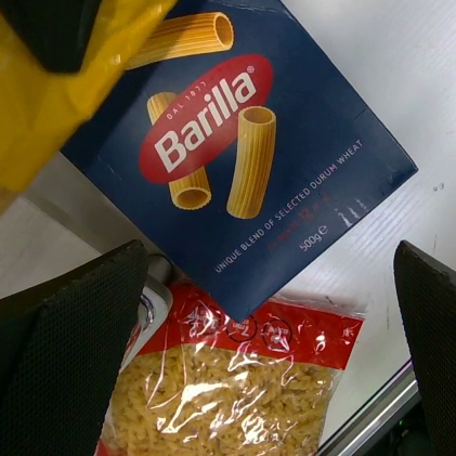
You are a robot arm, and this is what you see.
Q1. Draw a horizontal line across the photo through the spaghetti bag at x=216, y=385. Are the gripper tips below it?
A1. no

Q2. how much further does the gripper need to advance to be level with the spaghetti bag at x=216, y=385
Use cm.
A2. 0.7 cm

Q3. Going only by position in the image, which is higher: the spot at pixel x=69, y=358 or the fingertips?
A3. the fingertips

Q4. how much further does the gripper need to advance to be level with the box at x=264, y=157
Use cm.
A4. 7.8 cm

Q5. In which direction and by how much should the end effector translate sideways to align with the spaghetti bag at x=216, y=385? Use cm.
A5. left by 4.3 cm

